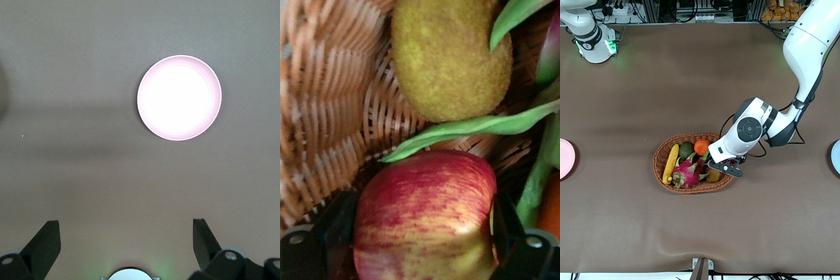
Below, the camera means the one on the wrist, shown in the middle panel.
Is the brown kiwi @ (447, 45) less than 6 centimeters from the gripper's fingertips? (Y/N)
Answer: N
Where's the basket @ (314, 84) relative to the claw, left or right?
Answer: Left
